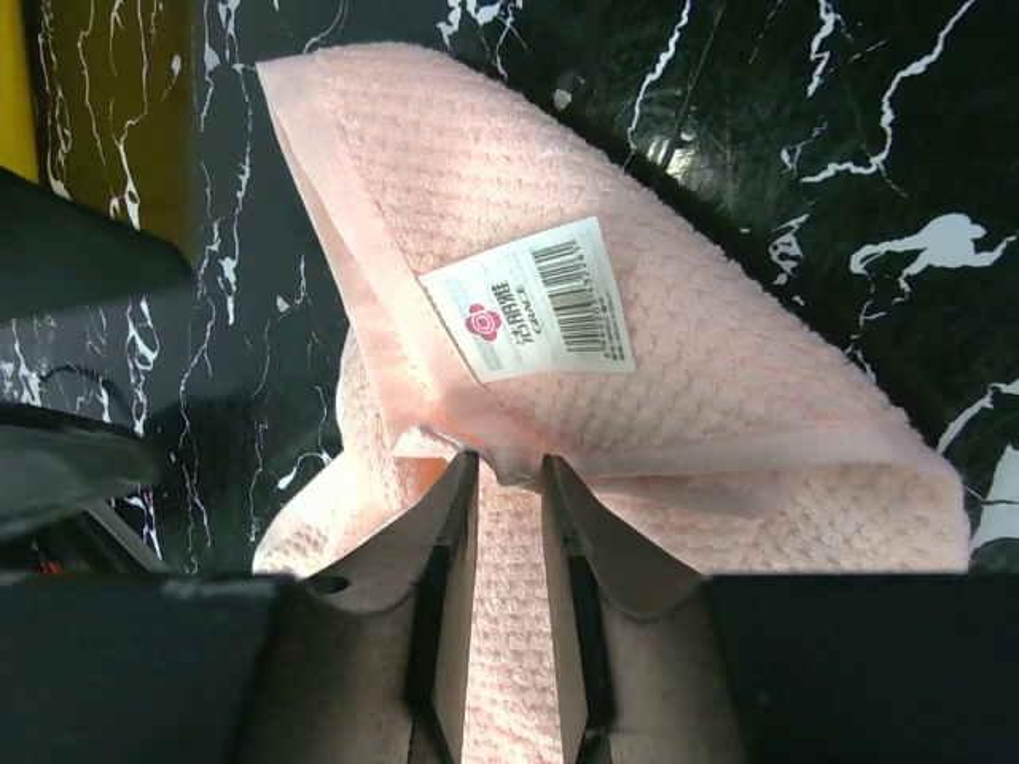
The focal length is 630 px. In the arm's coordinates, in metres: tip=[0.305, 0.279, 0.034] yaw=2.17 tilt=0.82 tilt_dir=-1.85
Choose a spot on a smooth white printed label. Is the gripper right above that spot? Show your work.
Smooth white printed label: pixel (532, 306)
Where the gripper would land: (508, 470)
Gap right in the picture: about 0.008 m
Gap up in the picture: about 0.040 m
Picture right, in the arm's axes = (cos(yaw), sin(yaw)) = (cos(2.17), sin(2.17)) = (-0.564, 0.826)
Picture up, in the arm's axes = (-sin(yaw), cos(yaw)) = (-0.826, -0.564)
Move = gap right * picture right + gap up * picture up = 0.008 * (-0.564, 0.826) + 0.040 * (-0.826, -0.564) = (-0.038, -0.016) m
New position = tip + move = (0.305, 0.279) + (-0.038, -0.016) = (0.267, 0.263) m
Distance to move = sqrt((-0.038)^2 + (-0.016)^2) = 0.041 m
Lined up (within 0.02 m)? 0.041 >= 0.02, so no
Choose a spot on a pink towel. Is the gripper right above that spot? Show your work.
Pink towel: pixel (749, 449)
Where the gripper would land: (508, 470)
Gap right in the picture: about 0.052 m
Gap up in the picture: about 0.014 m
Picture right, in the arm's axes = (cos(yaw), sin(yaw)) = (cos(2.17), sin(2.17)) = (-0.564, 0.826)
Picture up, in the arm's axes = (-sin(yaw), cos(yaw)) = (-0.826, -0.564)
Move = gap right * picture right + gap up * picture up = 0.052 * (-0.564, 0.826) + 0.014 * (-0.826, -0.564) = (-0.041, 0.035) m
New position = tip + move = (0.305, 0.279) + (-0.041, 0.035) = (0.264, 0.314) m
Distance to move = sqrt((-0.041)^2 + 0.035^2) = 0.054 m
Lined up (within 0.02 m)? 0.054 >= 0.02, so no
